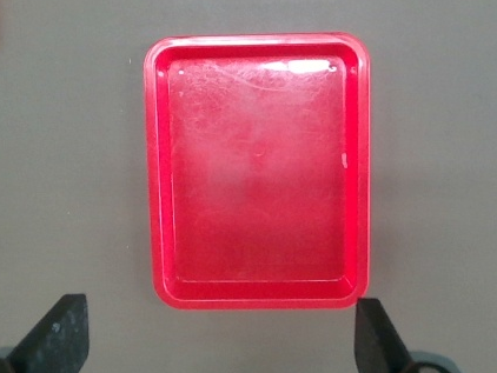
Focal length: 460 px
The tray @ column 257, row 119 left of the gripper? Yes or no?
No.

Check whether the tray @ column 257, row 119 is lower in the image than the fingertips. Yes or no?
No.

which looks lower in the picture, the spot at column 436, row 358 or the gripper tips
The spot at column 436, row 358.

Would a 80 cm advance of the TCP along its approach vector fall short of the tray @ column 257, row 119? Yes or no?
No.

